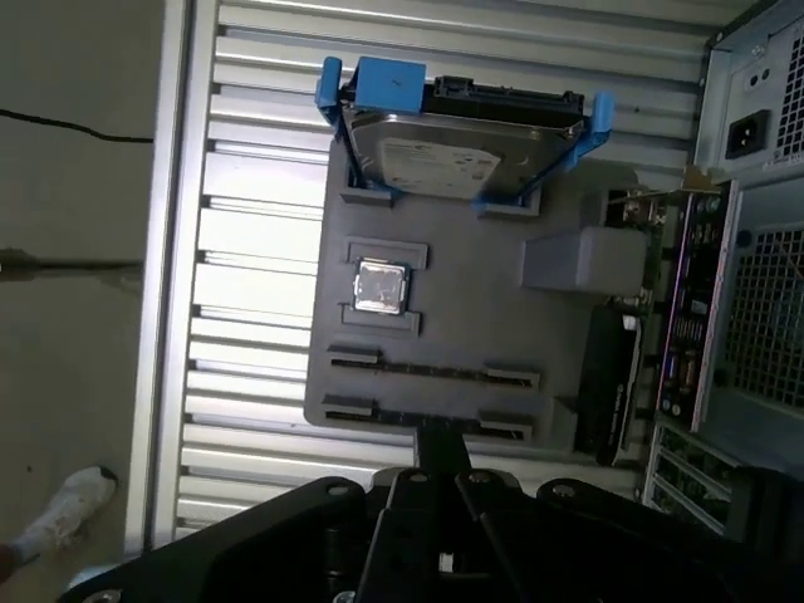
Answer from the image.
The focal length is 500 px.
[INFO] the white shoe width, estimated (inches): 3
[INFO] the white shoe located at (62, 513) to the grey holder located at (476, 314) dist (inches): 47
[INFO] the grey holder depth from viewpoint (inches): 14
